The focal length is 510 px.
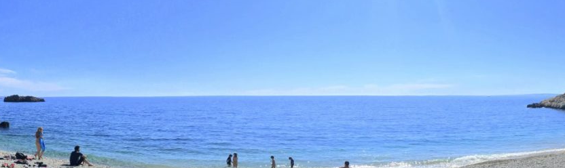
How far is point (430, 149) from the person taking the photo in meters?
37.1

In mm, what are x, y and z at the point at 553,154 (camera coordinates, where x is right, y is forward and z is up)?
(15806, 29311, -4185)

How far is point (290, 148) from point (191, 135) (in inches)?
516

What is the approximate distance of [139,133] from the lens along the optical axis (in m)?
50.4

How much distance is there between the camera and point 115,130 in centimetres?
5511

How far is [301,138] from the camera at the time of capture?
48645mm

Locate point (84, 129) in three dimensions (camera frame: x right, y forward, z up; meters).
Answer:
(-21.85, 56.18, -5.12)

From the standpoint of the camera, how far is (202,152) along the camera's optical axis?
35457mm

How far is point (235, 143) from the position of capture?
42052 millimetres

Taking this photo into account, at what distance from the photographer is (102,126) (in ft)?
201

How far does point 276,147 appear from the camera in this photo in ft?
131

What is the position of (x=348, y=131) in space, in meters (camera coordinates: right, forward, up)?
(7.52, 57.95, -5.52)

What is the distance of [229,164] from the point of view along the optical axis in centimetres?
2719
